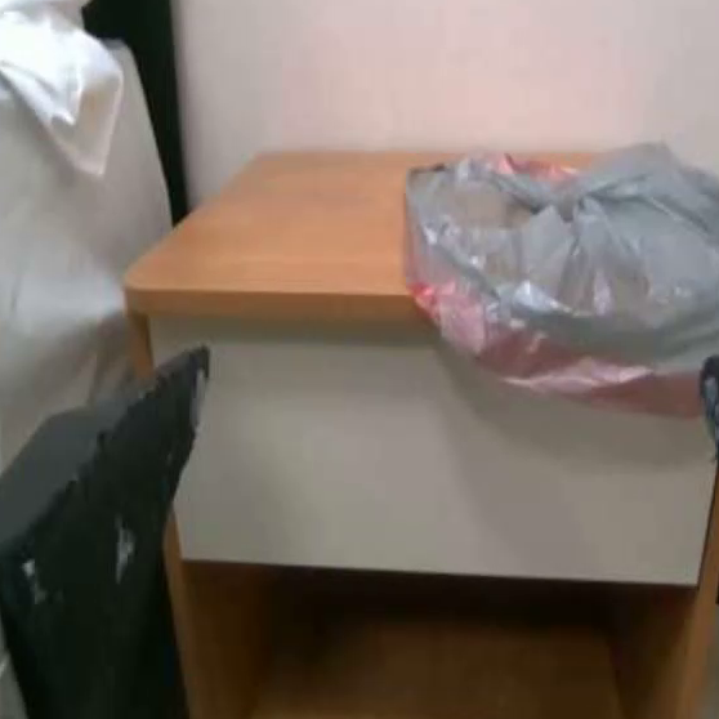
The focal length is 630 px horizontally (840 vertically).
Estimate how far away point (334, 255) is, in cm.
39.9
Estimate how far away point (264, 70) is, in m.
0.644
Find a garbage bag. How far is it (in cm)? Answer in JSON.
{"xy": [593, 285], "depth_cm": 30.3}
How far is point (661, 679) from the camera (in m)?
0.490
